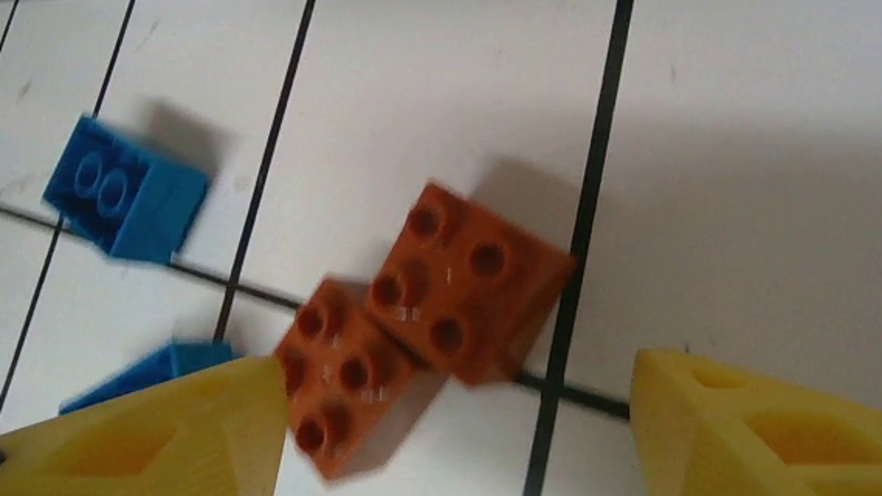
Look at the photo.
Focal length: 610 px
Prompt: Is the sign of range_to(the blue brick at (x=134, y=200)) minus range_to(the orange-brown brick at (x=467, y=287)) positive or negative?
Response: Positive

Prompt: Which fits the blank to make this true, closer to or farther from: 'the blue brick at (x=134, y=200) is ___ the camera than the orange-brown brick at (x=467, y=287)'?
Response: Farther from

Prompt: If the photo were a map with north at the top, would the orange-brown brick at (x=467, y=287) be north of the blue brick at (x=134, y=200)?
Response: No

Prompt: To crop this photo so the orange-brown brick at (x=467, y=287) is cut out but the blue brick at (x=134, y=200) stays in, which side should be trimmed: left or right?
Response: Right

